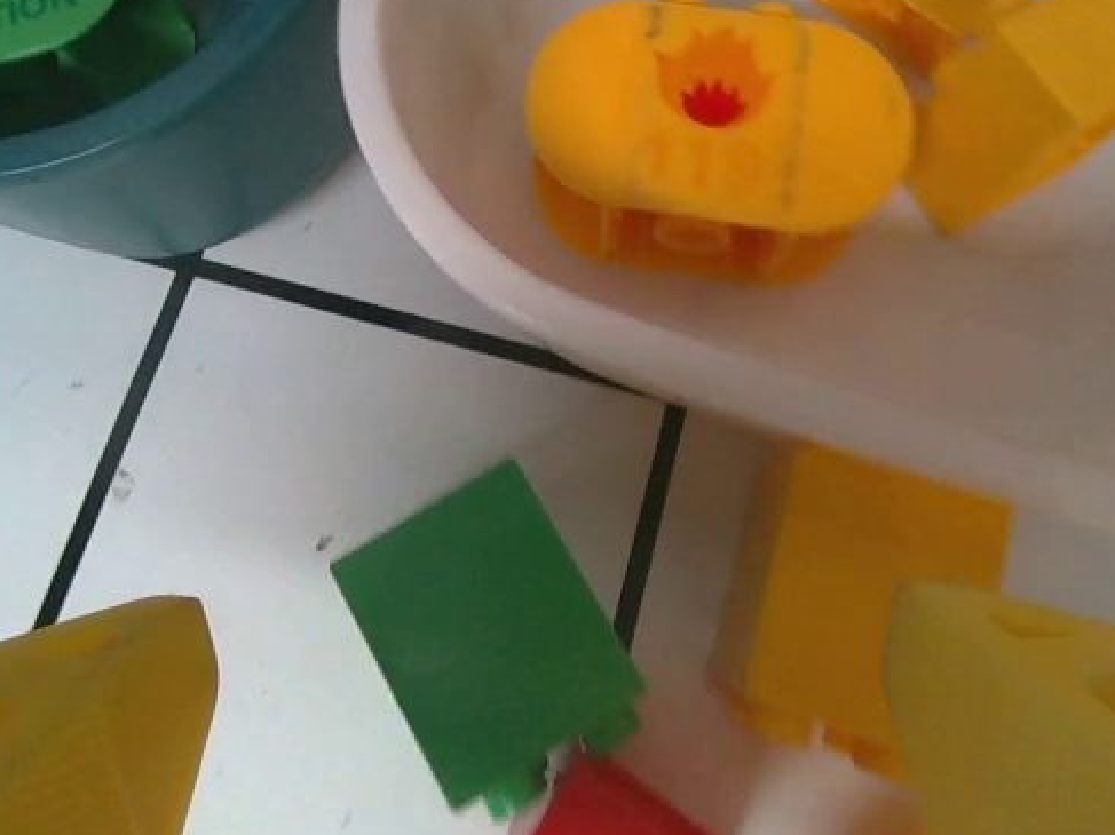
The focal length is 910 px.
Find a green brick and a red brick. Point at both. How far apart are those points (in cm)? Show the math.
Green brick: pixel (491, 627), depth ≈ 12.9 cm
Red brick: pixel (594, 810), depth ≈ 12.2 cm
Difference in the image plane ≈ 2.7 cm
Depth difference = 12.9 - 12.2 = 0.7 cm
Total distance = √(difference in the image plane² + depth difference²) = √(2.7² + 0.7²) = 2.8 cm
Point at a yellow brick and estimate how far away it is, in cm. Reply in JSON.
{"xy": [855, 582], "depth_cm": 12.8}
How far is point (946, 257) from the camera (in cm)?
17.3
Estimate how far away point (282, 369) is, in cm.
17.3
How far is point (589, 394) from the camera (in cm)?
17.0
